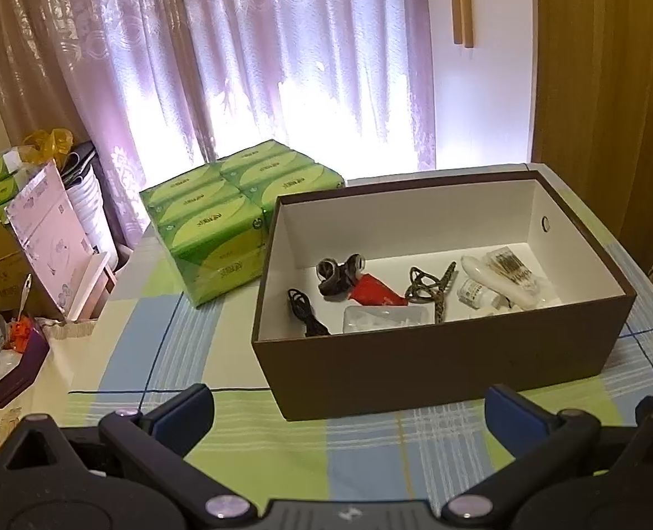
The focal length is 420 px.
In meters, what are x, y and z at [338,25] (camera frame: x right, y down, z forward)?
(0.031, -0.884, 1.341)

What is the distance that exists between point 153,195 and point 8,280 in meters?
0.761

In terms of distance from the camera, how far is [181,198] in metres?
0.610

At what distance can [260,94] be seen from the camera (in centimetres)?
147.9

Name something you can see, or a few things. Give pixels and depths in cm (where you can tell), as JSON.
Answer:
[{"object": "small white bottle", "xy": [473, 295], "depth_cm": 46.7}, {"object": "brown cardboard box", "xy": [431, 377], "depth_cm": 35.1}, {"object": "clear plastic case", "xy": [387, 317]}, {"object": "red packet", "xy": [375, 291], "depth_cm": 47.3}, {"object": "black cable", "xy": [306, 314]}, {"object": "small purple tray", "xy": [8, 371], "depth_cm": 80.4}]

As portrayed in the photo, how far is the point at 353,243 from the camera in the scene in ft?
1.840

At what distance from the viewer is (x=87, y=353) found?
0.507 metres

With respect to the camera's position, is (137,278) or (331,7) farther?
(331,7)

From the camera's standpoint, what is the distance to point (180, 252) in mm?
497

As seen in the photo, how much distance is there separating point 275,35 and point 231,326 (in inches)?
49.91

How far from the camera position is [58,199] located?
119.4 cm

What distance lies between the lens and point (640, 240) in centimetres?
88.1

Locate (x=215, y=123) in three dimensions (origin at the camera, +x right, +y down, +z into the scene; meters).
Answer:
(-0.435, -0.553, 1.514)

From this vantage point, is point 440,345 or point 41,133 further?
point 41,133

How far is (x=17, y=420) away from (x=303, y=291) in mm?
824

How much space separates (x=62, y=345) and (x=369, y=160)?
1.313 metres

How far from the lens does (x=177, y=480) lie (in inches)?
2.57

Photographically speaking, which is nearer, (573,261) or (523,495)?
(523,495)
